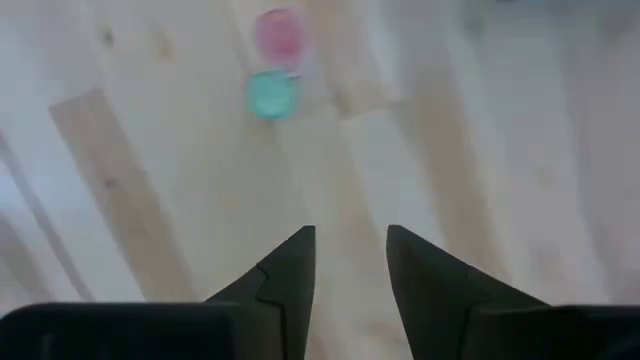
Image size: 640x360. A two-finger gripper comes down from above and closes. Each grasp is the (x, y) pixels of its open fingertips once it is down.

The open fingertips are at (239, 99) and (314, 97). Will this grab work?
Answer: Yes

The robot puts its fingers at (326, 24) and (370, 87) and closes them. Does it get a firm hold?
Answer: No

